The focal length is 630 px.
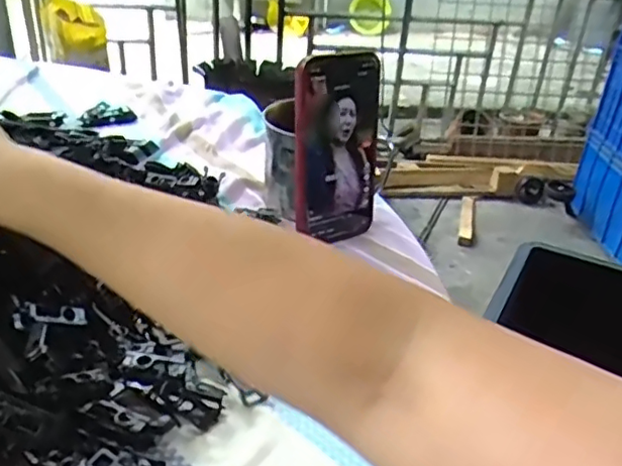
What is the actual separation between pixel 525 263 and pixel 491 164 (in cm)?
194.9

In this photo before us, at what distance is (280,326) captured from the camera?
0.27 meters

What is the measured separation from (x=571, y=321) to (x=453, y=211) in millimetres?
1721

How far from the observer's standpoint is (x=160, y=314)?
11.64 inches

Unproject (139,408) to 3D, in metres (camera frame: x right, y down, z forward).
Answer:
(-0.101, 0.103, 0.370)

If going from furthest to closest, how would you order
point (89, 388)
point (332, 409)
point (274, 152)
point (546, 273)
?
point (546, 273) > point (274, 152) > point (89, 388) > point (332, 409)

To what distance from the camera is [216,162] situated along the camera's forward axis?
66.5 cm

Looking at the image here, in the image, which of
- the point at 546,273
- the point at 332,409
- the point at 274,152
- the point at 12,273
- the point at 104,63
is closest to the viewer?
the point at 332,409

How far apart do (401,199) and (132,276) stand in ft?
7.56

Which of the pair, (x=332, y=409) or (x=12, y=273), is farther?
(x=12, y=273)

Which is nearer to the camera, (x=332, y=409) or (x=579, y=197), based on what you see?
(x=332, y=409)

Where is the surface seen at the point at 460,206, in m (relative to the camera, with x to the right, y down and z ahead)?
(0.615, -0.110, 2.578)

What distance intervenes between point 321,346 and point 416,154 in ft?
8.94

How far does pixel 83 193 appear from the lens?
28.4cm

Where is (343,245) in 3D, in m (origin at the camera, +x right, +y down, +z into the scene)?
(0.029, 0.011, 0.549)

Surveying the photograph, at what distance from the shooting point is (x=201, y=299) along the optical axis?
28.2 cm

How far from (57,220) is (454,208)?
7.899 ft

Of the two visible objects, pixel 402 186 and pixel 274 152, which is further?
pixel 402 186

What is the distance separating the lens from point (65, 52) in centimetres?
235.4

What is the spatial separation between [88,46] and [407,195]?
1343mm

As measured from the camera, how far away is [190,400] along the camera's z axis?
371 mm

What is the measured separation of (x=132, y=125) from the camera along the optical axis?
0.75 metres

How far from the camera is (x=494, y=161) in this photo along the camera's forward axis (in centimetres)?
275.9
